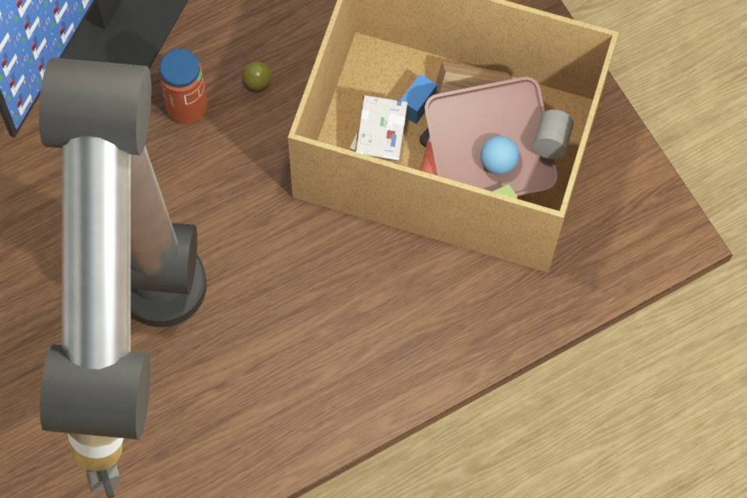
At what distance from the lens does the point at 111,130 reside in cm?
208.9

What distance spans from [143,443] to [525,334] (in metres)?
0.578

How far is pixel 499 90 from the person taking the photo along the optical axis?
111.11 inches

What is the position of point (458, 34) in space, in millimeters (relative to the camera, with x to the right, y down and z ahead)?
(128, -323, 2883)

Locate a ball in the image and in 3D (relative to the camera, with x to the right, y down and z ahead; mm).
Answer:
(257, 75), at (-177, -263, 2910)

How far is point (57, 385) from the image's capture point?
6.931ft

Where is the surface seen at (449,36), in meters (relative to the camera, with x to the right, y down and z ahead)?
(0.115, -0.321, 2.899)

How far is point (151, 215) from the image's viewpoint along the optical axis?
2432 mm

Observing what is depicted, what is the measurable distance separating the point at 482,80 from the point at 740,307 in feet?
3.725

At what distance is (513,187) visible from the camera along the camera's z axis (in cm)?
281.3

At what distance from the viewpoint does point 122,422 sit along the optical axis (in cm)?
211.9

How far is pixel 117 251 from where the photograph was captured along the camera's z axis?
6.952 feet

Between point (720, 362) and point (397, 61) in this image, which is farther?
point (720, 362)

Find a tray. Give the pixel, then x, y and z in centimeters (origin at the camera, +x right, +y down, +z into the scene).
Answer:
(482, 121), at (16.1, -18.8, 282.1)

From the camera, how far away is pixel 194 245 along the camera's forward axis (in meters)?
2.728

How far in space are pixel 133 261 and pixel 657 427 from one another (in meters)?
1.440

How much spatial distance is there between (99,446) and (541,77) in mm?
1044

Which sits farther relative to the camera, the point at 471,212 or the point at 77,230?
the point at 471,212
